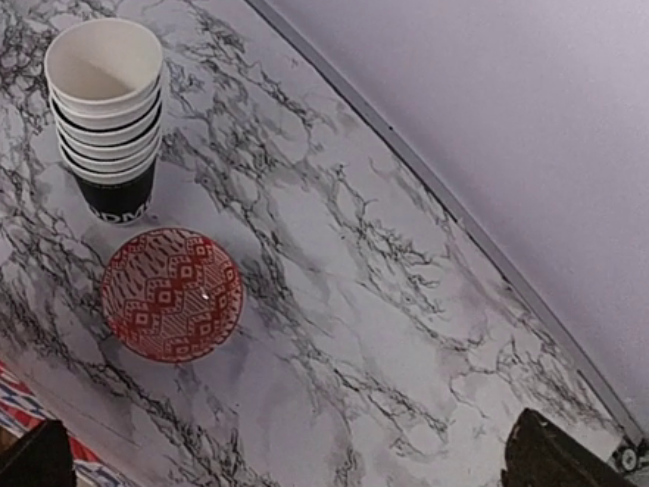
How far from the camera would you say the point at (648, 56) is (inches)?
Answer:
13.6 inches.
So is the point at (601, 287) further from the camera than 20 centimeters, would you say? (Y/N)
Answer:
Y.
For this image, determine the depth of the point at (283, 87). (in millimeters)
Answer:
607 millimeters.
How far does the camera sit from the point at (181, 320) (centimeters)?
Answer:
43.6 centimeters.
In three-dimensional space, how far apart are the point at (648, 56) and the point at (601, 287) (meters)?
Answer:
0.254 meters.
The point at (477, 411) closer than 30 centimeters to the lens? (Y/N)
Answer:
N.
